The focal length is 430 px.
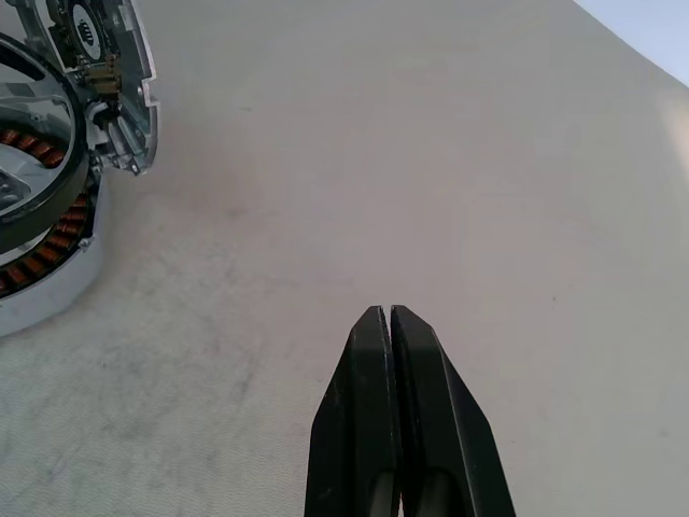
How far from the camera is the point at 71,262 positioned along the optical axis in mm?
153

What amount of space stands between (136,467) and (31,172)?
0.116 metres

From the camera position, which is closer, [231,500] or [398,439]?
[398,439]

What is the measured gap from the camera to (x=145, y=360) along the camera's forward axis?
17.3cm

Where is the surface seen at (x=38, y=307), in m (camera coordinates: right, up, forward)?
(-0.112, -0.018, 0.156)

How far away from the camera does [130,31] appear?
0.119 metres

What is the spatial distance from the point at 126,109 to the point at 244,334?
0.101 metres

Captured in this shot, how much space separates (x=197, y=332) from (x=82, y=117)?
93 millimetres

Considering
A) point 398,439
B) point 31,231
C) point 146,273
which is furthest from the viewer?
point 146,273

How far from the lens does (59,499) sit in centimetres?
14.4

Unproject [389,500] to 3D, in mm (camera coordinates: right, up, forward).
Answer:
(7, -35, 62)

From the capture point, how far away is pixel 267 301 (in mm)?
197

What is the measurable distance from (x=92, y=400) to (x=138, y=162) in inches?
3.63

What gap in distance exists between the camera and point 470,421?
6.9 centimetres

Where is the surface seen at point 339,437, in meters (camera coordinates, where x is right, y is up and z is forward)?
(0.000, -0.028, 0.067)

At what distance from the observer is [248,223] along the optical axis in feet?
0.685

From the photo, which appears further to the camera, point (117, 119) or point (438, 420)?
point (117, 119)

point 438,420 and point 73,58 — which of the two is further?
point 73,58

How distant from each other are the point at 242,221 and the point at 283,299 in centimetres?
4.4

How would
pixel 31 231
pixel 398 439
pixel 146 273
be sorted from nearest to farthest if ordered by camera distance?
pixel 398 439, pixel 31 231, pixel 146 273

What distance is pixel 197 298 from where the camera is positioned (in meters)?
0.189

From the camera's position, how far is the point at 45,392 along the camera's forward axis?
0.513 feet

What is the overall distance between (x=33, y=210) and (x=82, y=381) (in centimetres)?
7.1
